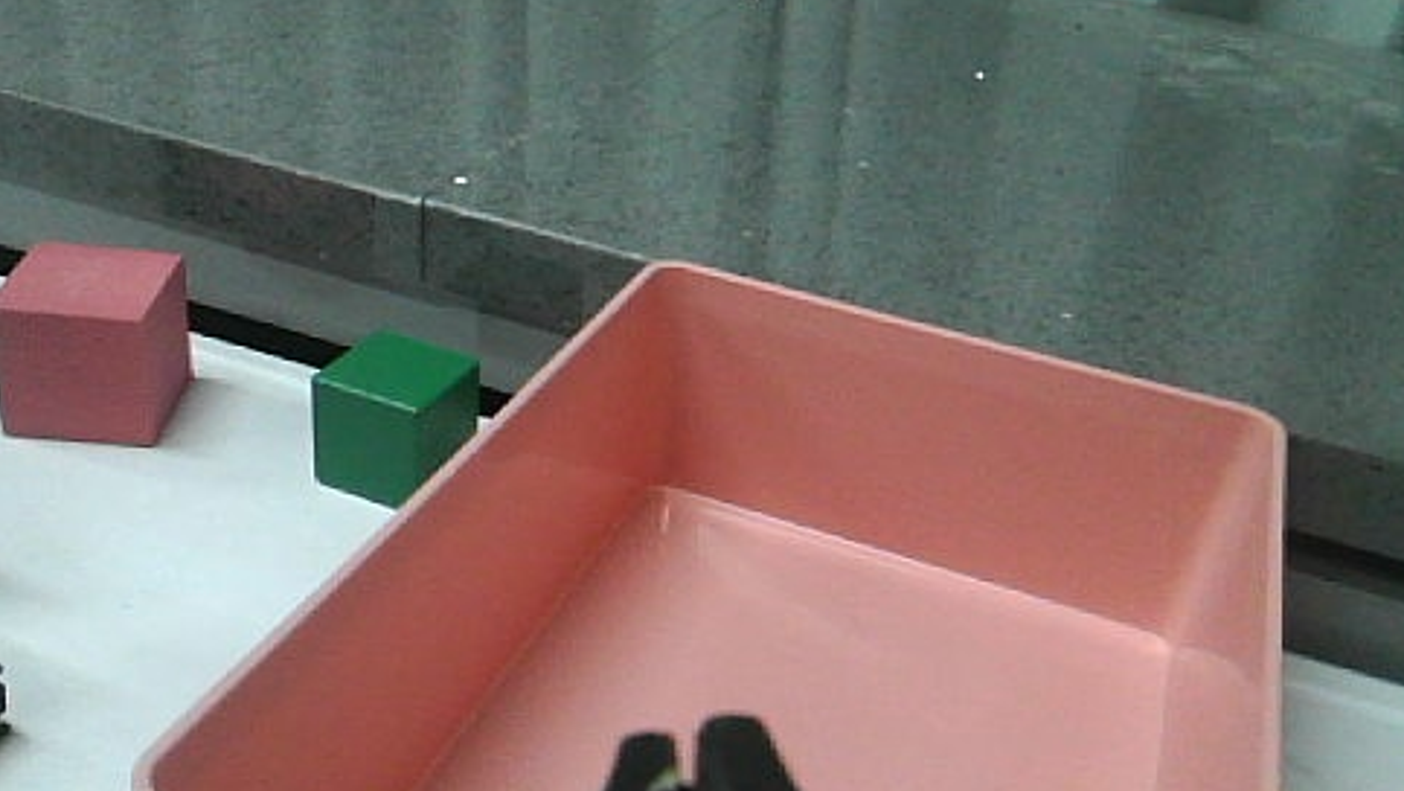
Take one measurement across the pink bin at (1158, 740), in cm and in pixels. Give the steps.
True size ≈ 25.9 cm
Edges: (231, 677), (1281, 740)
Apparent size = √((1281 - 231)² + (740 - 677)²) = 1052 px
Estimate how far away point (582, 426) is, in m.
0.499
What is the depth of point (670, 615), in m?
0.524
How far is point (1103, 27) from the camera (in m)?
0.999
